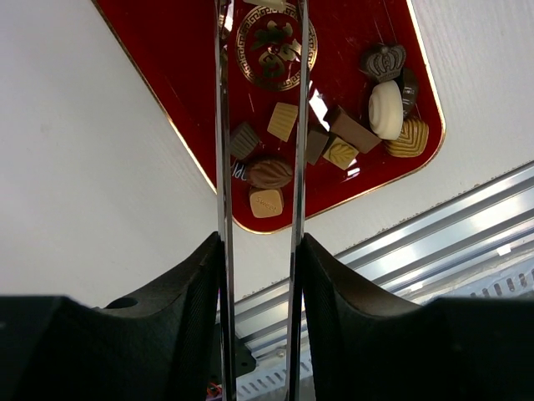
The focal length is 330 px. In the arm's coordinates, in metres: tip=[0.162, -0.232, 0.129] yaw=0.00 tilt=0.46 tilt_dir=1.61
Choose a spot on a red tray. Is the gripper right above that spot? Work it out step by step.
Red tray: at (165, 35)
Spot straight below the gripper: (263, 174)
Gap right in the picture ≈ -0.066 m
Gap up in the picture ≈ 0.090 m
Picture right, in the arm's axes = (cos(yaw), sin(yaw)) = (cos(0.00), sin(0.00)) = (1.000, 0.000)
Picture up, in the arm's axes = (-sin(yaw), cos(yaw)) = (0.000, 1.000)
Move = gap right * picture right + gap up * picture up = -0.066 * (1.000, 0.000) + 0.090 * (0.000, 1.000) = (-0.066, 0.090) m
New position = tip + move = (0.162, -0.232) + (-0.066, 0.090) = (0.096, -0.142) m
Length of the move = sqrt((-0.066)^2 + 0.090^2) = 0.112 m
Lined up (within 0.02 m)? 0.112 >= 0.02, so no
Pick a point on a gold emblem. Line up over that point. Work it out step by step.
Gold emblem: at (268, 46)
Spot straight below the gripper: (263, 174)
Gap right in the picture ≈ 0.002 m
Gap up in the picture ≈ 0.084 m
Picture right, in the arm's axes = (cos(yaw), sin(yaw)) = (cos(0.00), sin(0.00)) = (1.000, 0.000)
Picture up, in the arm's axes = (-sin(yaw), cos(yaw)) = (0.000, 1.000)
Move = gap right * picture right + gap up * picture up = 0.002 * (1.000, 0.000) + 0.084 * (0.000, 1.000) = (0.002, 0.084) m
New position = tip + move = (0.162, -0.232) + (0.002, 0.084) = (0.164, -0.148) m
Length of the move = sqrt(0.002^2 + 0.084^2) = 0.084 m
Lined up already (within 0.02 m)? 0.084 >= 0.02, so no
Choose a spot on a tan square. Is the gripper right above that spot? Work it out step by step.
Tan square: at (284, 114)
Spot straight below the gripper: (263, 174)
Gap right in the picture ≈ 0.014 m
Gap up in the picture ≈ 0.041 m
Picture right, in the arm's axes = (cos(yaw), sin(yaw)) = (cos(0.00), sin(0.00)) = (1.000, 0.000)
Picture up, in the arm's axes = (-sin(yaw), cos(yaw)) = (0.000, 1.000)
Move = gap right * picture right + gap up * picture up = 0.014 * (1.000, 0.000) + 0.041 * (0.000, 1.000) = (0.014, 0.041) m
New position = tip + move = (0.162, -0.232) + (0.014, 0.041) = (0.176, -0.191) m
Length of the move = sqrt(0.014^2 + 0.041^2) = 0.043 m
Lined up (within 0.02 m)? 0.043 >= 0.02, so no
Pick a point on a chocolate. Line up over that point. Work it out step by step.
Chocolate: at (355, 134)
Spot straight below the gripper: (263, 174)
Gap right in the picture ≈ 0.062 m
Gap up in the picture ≈ 0.030 m
Picture right, in the arm's axes = (cos(yaw), sin(yaw)) = (cos(0.00), sin(0.00)) = (1.000, 0.000)
Picture up, in the arm's axes = (-sin(yaw), cos(yaw)) = (0.000, 1.000)
Move = gap right * picture right + gap up * picture up = 0.062 * (1.000, 0.000) + 0.030 * (0.000, 1.000) = (0.062, 0.030) m
New position = tip + move = (0.162, -0.232) + (0.062, 0.030) = (0.224, -0.202) m
Length of the move = sqrt(0.062^2 + 0.030^2) = 0.069 m
Lined up already (within 0.02 m)? 0.069 >= 0.02, so no
